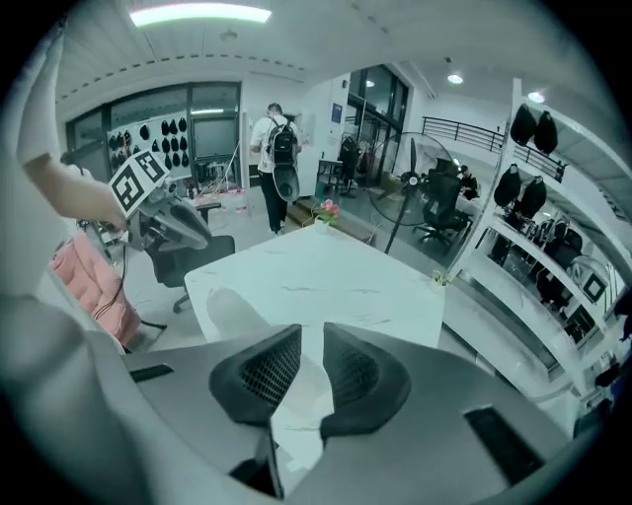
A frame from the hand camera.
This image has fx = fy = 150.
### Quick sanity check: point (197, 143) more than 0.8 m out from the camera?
yes

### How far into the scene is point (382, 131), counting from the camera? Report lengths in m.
3.78 m

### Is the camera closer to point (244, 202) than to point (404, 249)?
no

